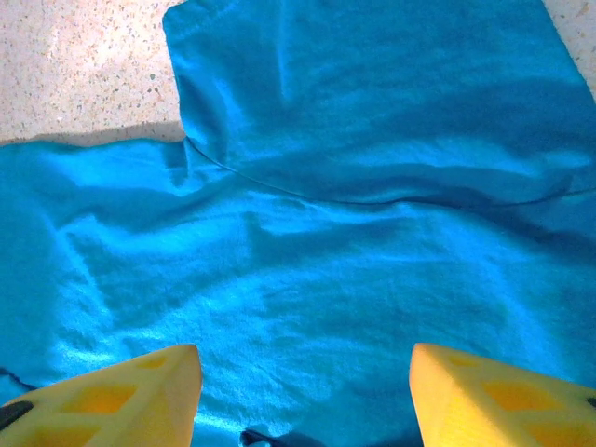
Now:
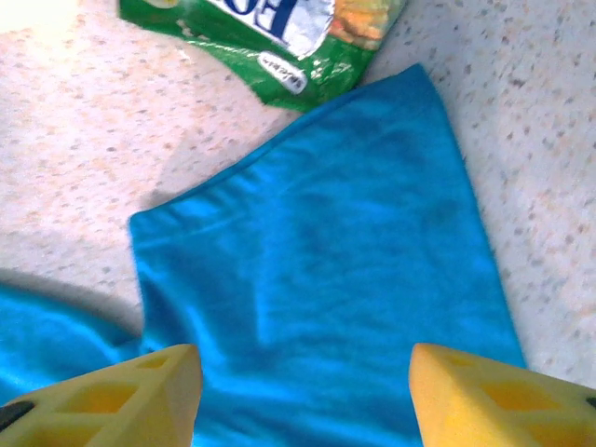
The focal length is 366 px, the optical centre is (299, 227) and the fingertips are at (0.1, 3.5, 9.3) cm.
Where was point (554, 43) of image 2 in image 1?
out of view
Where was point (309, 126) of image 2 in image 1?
out of view
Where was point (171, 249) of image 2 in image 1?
[201, 35]
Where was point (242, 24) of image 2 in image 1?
out of view
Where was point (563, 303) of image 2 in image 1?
out of view
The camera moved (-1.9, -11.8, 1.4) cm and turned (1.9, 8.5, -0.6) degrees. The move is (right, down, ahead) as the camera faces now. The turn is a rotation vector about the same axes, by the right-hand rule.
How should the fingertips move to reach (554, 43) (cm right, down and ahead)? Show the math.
In image 1: out of view, so can't triangulate
Depth ~ 12.6 cm
Right of the camera = (x - centre x) * depth / focal length = (554 - 299) * 12.6 / 366 = 8.8 cm
Down from the camera = (y - centre y) * depth / focal length = (43 - 227) * 12.6 / 366 = -6.3 cm
From the fingertips = (right, down, depth) - fingertips = (8.8, -6.3, 12.6) - (0.1, 3.5, 9.3) = (8.7, -9.8, 3.3) cm
Between the fingers? no
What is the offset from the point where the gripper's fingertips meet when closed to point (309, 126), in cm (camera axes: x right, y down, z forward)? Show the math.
In image 1: out of view, so can't triangulate
Depth ~ 15.3 cm
Right of the camera = (x - centre x) * depth / focal length = (309 - 299) * 15.3 / 366 = 0.4 cm
Down from the camera = (y - centre y) * depth / focal length = (126 - 227) * 15.3 / 366 = -4.2 cm
From the fingertips = (right, down, depth) - fingertips = (0.4, -4.2, 15.3) - (0.1, 3.5, 9.3) = (0.3, -7.7, 6.0) cm
Between the fingers? no
